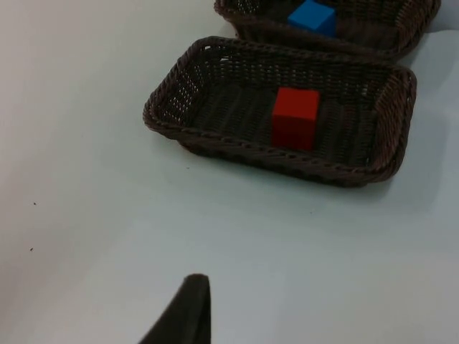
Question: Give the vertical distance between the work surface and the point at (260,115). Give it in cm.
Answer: Its height is 1.6 cm.

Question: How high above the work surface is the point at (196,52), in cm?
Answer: It's 6.0 cm up.

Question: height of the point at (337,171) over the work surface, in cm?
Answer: It's 5.9 cm up.

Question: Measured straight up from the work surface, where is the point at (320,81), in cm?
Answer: Its height is 3.6 cm.

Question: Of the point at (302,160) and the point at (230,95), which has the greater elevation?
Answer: The point at (302,160) is higher.

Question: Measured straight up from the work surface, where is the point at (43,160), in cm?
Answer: It's 0.0 cm up.

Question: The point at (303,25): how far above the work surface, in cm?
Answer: Its height is 6.3 cm.

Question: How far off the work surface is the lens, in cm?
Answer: It's 38.7 cm up.

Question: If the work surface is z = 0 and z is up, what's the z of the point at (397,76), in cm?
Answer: Its height is 6.0 cm.

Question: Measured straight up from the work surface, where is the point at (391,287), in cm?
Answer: It's 0.0 cm up.

